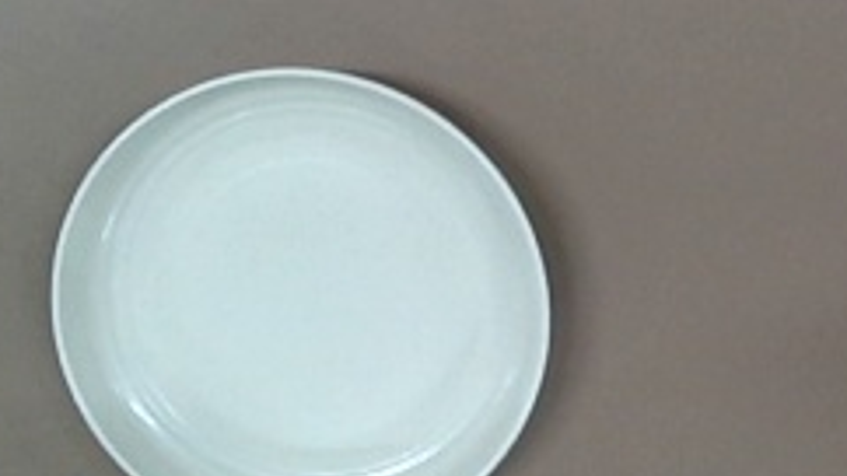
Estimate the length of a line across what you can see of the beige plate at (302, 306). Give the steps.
Physical size ≈ 20.0 cm
Edge pixels: (50, 309), (551, 309)
Size in pixels = 551 - 50 = 501 px
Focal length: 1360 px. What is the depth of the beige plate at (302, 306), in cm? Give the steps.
Distance from the camera = focal length × physical size / size in pixels = 1360 × 20.0 / 501 = 54.3 cm
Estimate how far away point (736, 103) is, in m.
0.544
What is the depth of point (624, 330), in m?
0.560
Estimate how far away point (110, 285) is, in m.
0.550
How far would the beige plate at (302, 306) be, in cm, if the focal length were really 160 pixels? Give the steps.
Distance from the camera = focal length × physical size / size in pixels = 160 × 20.0 / 501 = 6.4 cm
